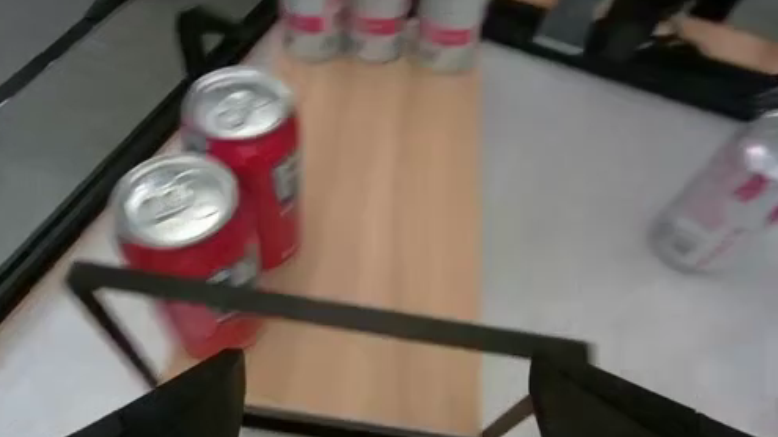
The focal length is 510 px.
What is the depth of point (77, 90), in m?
1.794
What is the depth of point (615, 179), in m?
0.476
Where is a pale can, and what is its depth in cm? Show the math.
Position in the image: (744, 186)
Endpoints: (717, 151), (773, 224)
Span in the image = sqrt((773 - 717)**2 + (224 - 151)**2) = 92 px
Physical span ~ 6.5 cm
Distance = focal length * physical span / span in the image = 510 * 6.5 / 92 = 36.0 cm
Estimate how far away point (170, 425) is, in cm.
7.1
